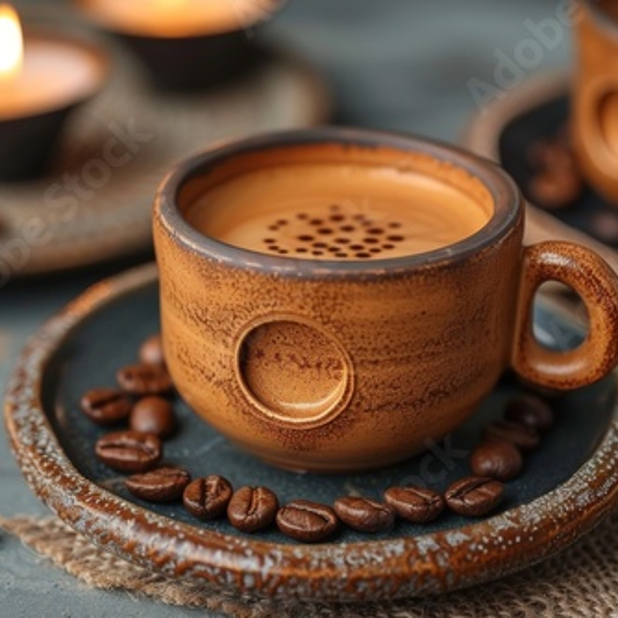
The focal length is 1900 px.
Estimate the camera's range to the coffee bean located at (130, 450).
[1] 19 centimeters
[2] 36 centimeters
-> 2
